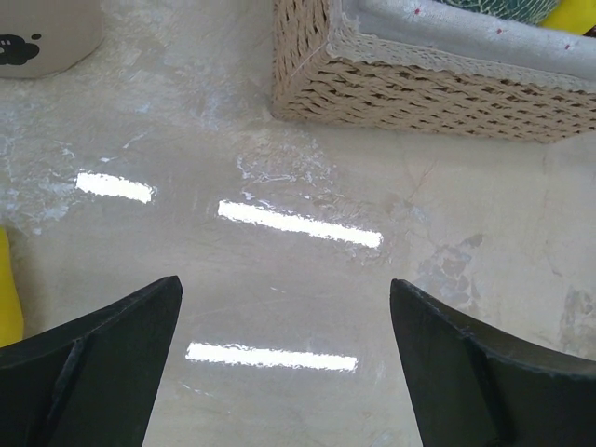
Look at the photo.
point [469, 182]-point [502, 61] closer to camera: Point [502, 61]
point [252, 272] observed depth: 31.4 cm
which nearer point [520, 46] vs point [69, 118]: Point [520, 46]
dist point [520, 46] to point [252, 272]: 24.2 cm
farther from camera (point [453, 241] vs point [570, 225]): Point [570, 225]
est. distance point [469, 182] to point [570, 225]: 16.2 cm
